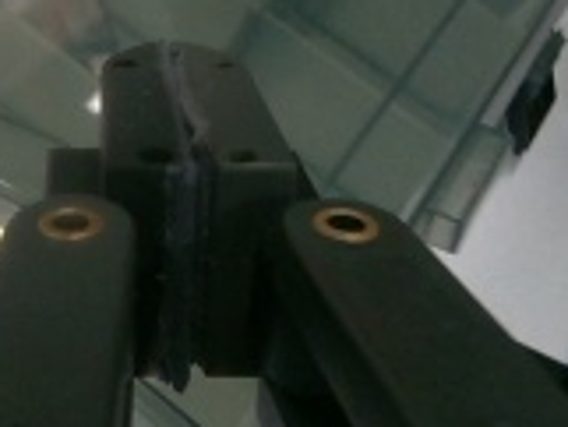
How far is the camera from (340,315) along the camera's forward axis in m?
0.071

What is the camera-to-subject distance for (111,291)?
2.74 inches

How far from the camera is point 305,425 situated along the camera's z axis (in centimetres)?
8.4

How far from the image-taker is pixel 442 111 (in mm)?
210

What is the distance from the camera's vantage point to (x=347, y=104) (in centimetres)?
20.6

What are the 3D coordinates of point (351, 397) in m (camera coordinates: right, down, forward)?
(0.005, 0.016, 0.070)

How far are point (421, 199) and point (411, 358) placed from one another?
5.35 inches

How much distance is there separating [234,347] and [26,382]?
3.8 centimetres

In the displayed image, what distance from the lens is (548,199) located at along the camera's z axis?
0.866 feet

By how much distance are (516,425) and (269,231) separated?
0.034 m

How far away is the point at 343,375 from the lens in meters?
0.070

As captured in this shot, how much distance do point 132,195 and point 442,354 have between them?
0.038 metres

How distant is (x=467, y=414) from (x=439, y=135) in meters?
0.151

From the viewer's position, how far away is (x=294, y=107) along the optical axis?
0.211m

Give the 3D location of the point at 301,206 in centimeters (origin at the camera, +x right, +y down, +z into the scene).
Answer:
(0.2, -0.1, 8.7)

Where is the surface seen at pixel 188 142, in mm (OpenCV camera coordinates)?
(-12, -8, 92)

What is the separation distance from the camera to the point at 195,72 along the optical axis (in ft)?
0.365
